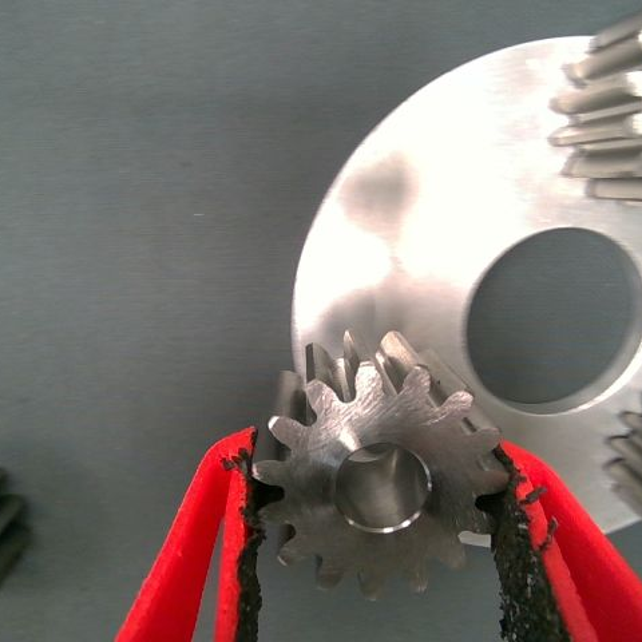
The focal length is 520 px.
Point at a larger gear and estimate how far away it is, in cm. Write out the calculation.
Location: (381, 471)
Endpoints: (276, 416), (491, 528)
Size in pixels = sqrt((491 - 276)^2 + (528 - 416)^2) = 242 px
True size ≈ 4.0 cm
Distance = focal length * true size / size in pixels = 520 * 4.0 / 242 = 8.6 cm
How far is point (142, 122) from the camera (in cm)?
12.7
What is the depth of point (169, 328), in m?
0.140
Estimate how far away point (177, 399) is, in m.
0.146
